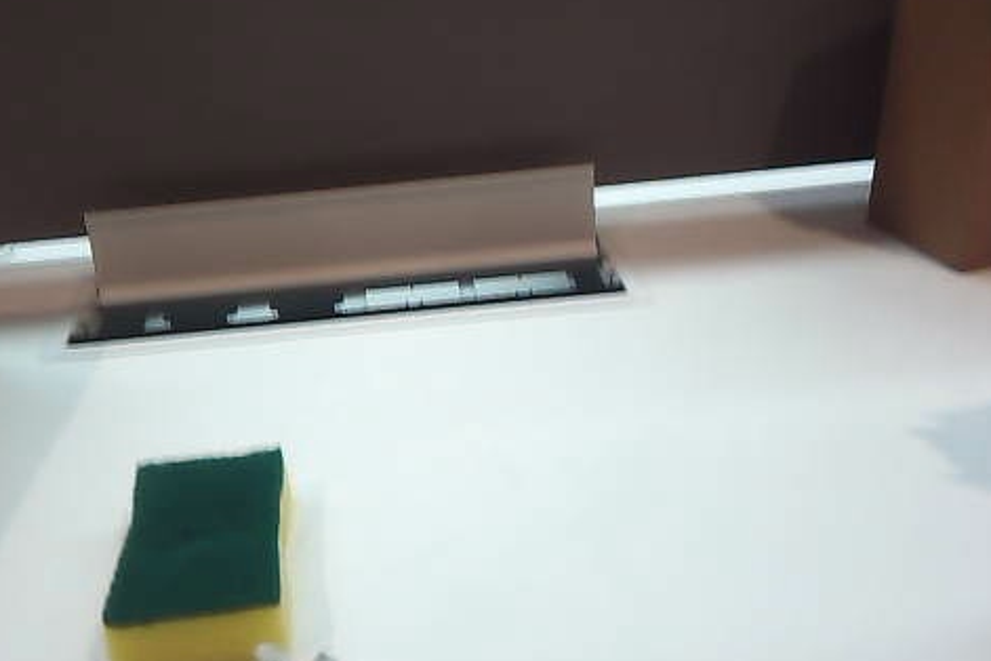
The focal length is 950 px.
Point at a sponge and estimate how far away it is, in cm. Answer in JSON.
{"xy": [196, 598], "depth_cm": 37.6}
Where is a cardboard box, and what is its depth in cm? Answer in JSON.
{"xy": [962, 188], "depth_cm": 59.8}
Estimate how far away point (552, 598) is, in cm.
39.8
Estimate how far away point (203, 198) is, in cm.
72.7
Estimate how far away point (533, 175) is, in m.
0.691
